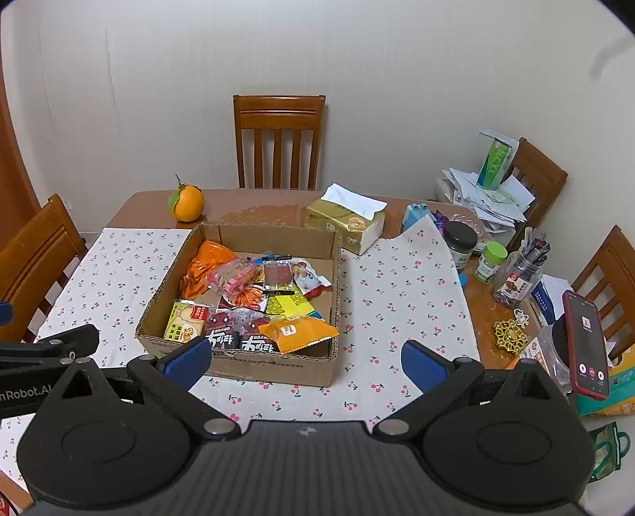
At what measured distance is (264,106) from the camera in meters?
1.071

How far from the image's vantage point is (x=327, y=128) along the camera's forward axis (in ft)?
3.929

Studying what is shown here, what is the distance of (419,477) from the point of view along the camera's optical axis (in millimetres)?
40

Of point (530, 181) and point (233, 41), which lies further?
point (530, 181)

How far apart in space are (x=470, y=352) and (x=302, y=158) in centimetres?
109.4

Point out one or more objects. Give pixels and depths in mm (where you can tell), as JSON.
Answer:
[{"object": "open cardboard box", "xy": [278, 367], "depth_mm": 332}, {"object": "phone", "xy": [585, 343]}, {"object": "orange-yellow packet", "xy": [295, 332], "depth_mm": 331}, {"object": "pen cup", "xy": [520, 270], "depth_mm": 426}]

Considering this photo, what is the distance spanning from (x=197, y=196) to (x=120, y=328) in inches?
12.70

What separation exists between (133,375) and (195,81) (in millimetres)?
1358

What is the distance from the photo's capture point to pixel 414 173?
132.0 centimetres

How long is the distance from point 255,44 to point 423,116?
78.6 centimetres

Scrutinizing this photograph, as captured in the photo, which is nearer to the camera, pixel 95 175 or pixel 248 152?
pixel 248 152

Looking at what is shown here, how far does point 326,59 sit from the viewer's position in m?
0.975

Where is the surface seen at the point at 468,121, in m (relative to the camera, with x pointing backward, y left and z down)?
(-1.092, -0.752, -0.702)

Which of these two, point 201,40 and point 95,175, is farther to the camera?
point 95,175

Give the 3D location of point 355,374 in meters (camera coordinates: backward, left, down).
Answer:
(-0.385, -0.066, 0.139)

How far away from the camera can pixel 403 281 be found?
514 millimetres

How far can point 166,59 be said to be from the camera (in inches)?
36.83

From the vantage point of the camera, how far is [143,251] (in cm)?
54.2
